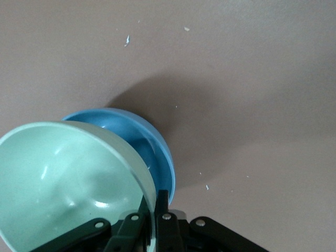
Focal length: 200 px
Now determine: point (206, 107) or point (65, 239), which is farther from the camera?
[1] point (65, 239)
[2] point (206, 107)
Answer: [2] point (206, 107)
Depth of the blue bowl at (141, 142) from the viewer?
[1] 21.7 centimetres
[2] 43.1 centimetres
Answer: [1] 21.7 centimetres
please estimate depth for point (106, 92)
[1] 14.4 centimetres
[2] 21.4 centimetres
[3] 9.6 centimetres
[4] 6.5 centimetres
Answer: [2] 21.4 centimetres
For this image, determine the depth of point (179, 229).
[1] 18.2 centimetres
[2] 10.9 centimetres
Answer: [2] 10.9 centimetres
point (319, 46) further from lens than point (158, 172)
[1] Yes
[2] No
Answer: [2] No
